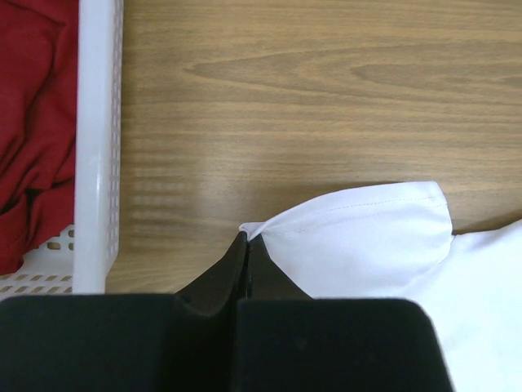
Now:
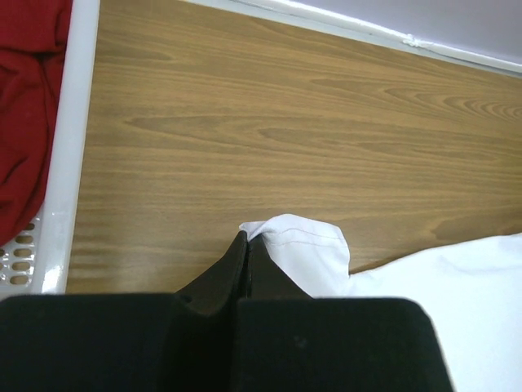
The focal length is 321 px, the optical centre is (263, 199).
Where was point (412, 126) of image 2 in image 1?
out of view
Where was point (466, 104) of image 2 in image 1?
out of view
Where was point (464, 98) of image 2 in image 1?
out of view
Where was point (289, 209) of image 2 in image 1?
[384, 177]
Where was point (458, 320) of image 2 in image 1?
out of view
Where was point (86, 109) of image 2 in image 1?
[108, 91]
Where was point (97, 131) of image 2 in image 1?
[156, 85]
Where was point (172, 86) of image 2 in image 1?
[240, 16]
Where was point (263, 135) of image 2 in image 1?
[358, 75]
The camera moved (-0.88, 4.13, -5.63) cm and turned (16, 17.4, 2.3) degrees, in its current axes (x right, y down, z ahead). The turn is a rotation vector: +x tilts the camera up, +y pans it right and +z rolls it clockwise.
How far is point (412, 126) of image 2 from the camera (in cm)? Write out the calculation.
Same point in image 1: out of view, so can't triangulate
Depth ≈ 38.2 cm
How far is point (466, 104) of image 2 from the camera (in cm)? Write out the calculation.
Same point in image 1: out of view, so can't triangulate
Depth ≈ 42.2 cm
